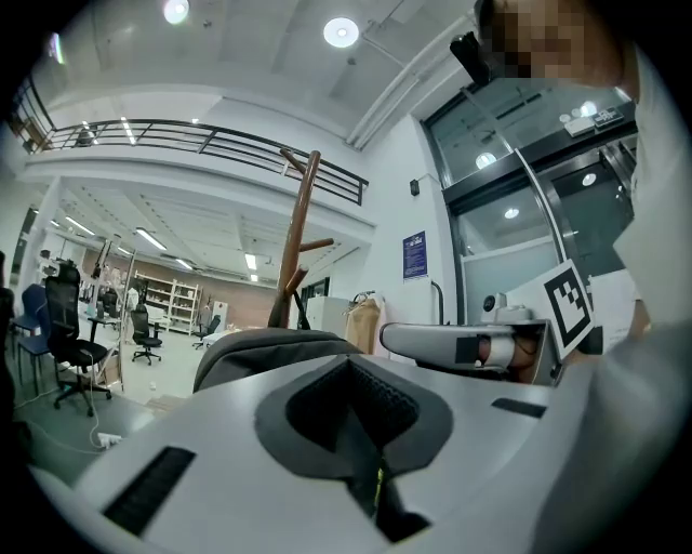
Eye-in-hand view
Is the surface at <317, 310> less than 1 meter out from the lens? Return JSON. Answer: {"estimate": false}
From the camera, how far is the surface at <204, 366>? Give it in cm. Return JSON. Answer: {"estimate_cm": 12.7}
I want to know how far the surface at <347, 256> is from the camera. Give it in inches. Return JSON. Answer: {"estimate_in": 118.7}
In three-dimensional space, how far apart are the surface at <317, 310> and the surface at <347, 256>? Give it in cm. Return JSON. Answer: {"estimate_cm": 112.4}
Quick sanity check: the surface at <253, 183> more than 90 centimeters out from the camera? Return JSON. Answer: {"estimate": true}
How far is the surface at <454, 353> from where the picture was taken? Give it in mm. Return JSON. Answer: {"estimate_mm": 106}
